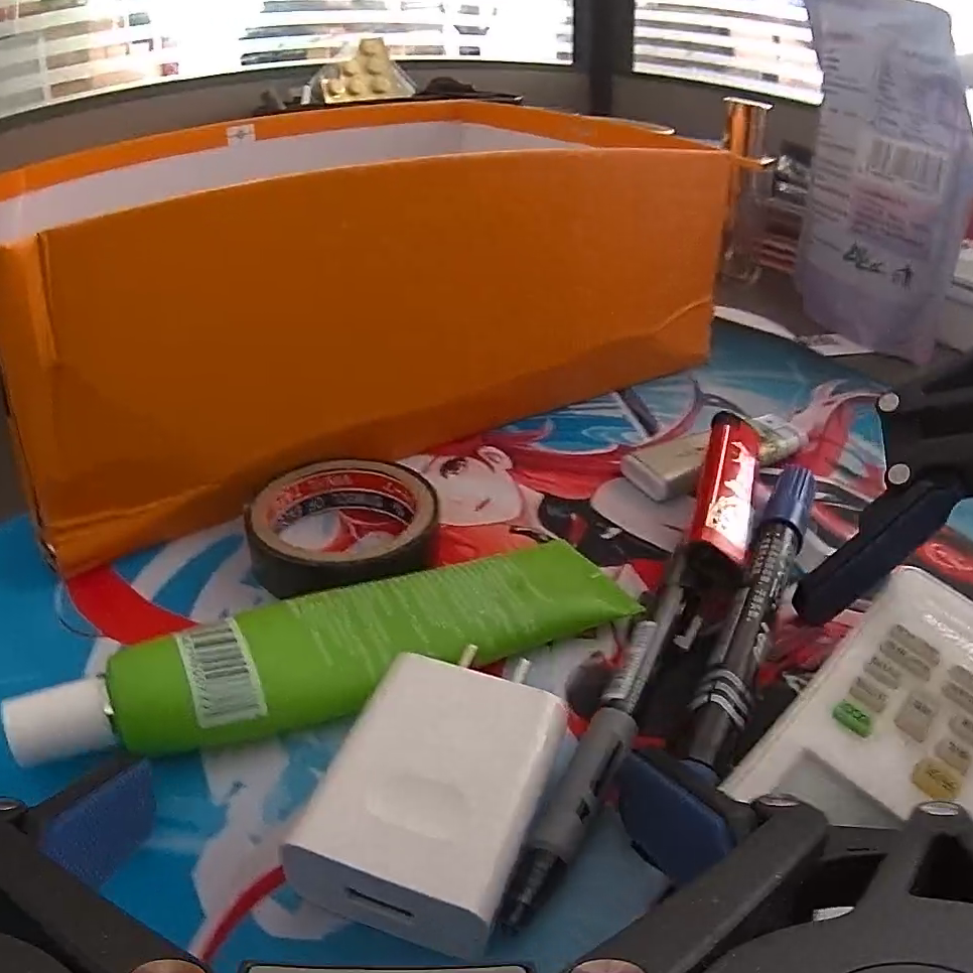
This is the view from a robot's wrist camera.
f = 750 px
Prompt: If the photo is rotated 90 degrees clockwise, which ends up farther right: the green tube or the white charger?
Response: the green tube

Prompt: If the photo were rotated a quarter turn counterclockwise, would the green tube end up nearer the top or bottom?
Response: bottom

